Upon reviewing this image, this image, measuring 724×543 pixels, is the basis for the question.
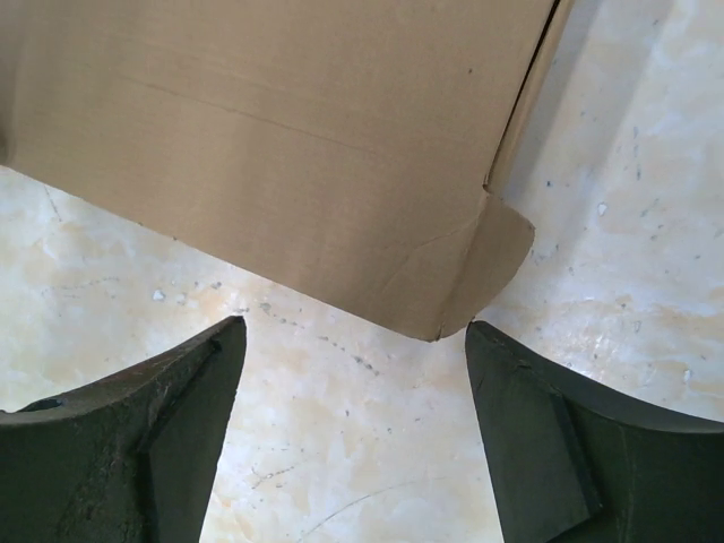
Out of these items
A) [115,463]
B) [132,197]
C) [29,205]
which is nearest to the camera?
[115,463]

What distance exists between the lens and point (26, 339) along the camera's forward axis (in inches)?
12.20

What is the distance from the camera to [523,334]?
0.217m

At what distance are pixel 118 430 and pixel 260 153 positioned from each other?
5.20 inches

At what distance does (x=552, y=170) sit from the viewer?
21.0 centimetres

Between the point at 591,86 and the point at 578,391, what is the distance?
0.570ft

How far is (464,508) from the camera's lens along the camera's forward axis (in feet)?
0.751

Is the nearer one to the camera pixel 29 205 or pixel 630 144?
pixel 630 144

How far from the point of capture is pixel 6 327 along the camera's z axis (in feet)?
1.033

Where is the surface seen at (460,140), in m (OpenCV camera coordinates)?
(0.036, -0.049, 0.160)

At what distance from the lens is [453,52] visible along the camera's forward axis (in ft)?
0.525

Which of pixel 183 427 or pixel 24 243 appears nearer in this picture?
pixel 183 427

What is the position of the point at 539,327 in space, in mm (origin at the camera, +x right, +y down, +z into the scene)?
(86, 25, 215)

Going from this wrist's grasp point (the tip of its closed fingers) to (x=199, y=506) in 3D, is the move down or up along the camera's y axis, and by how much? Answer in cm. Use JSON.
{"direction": "down", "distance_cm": 3.8}

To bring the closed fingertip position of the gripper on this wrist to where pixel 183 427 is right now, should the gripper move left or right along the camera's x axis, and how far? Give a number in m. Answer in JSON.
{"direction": "left", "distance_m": 0.036}

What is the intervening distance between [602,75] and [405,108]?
0.106 metres

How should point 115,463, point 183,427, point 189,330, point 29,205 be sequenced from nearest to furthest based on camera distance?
point 115,463 < point 183,427 < point 189,330 < point 29,205

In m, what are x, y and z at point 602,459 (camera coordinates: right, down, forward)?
(0.037, 0.029, 0.068)

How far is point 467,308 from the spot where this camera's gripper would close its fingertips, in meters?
0.054

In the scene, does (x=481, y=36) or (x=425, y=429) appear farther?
(x=425, y=429)

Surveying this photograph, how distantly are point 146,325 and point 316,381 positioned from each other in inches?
4.67

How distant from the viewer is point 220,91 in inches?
7.25

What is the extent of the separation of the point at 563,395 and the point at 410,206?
0.319ft

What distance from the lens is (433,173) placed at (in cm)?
16.3

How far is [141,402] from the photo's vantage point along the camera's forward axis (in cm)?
8.1

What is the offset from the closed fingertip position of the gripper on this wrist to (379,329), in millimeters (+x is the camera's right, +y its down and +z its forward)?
(13, 9, 88)

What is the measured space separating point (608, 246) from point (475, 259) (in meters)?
0.081
